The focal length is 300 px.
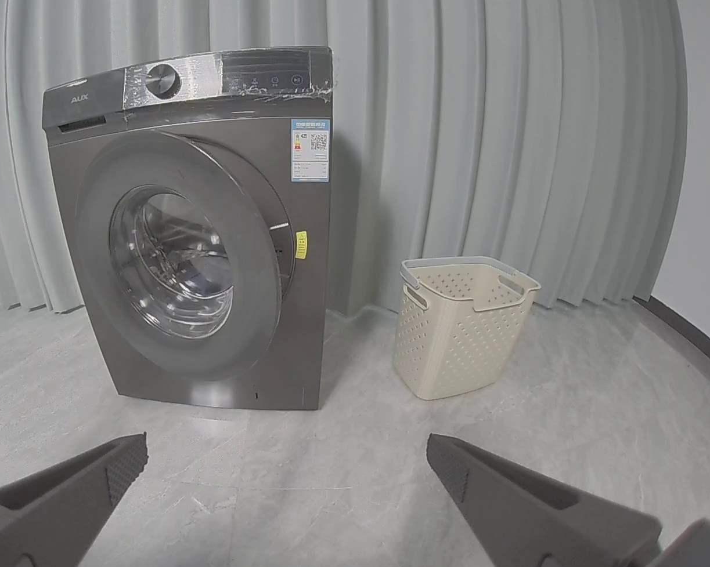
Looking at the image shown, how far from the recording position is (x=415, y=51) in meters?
0.910

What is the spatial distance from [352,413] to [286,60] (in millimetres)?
843

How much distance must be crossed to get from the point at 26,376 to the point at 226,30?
4.647 ft

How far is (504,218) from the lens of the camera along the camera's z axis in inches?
49.04

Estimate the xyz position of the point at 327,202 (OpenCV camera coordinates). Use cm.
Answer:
(-4.7, -15.0, 54.9)

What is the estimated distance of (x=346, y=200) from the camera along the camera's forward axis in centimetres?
109.5

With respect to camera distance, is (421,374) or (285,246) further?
(421,374)

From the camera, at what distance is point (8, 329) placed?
2.603ft

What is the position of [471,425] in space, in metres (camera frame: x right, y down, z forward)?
(0.346, 0.396, 0.814)

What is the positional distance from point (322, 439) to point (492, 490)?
2.418ft

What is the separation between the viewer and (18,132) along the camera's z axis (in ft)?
2.047

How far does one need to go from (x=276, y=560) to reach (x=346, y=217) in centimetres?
104.1

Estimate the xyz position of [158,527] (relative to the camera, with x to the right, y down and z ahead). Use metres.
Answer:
(-0.368, 0.511, 0.418)

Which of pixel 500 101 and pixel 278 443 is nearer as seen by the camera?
pixel 278 443

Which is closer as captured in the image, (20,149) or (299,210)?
(299,210)

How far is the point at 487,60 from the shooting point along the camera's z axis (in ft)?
3.159

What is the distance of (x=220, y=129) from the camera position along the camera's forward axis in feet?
1.490

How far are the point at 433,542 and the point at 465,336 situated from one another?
49.3cm

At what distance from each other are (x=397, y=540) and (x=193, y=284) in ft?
2.408

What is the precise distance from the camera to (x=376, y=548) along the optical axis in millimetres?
488

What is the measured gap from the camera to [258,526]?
1.597 feet
